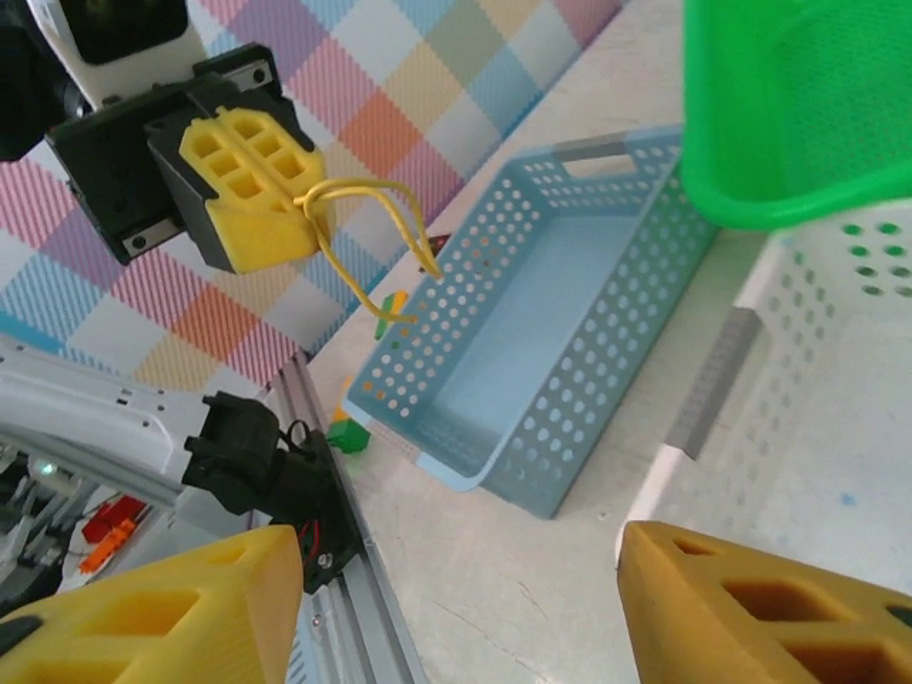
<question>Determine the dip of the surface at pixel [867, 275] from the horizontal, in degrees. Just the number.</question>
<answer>87</answer>
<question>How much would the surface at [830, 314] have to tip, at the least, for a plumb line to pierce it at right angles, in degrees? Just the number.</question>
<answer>85</answer>
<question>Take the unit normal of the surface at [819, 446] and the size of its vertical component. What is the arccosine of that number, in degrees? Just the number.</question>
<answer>2</answer>
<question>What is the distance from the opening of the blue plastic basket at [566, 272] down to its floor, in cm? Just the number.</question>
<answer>8.3</answer>
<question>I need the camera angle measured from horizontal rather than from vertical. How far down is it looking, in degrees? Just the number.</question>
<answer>34</answer>
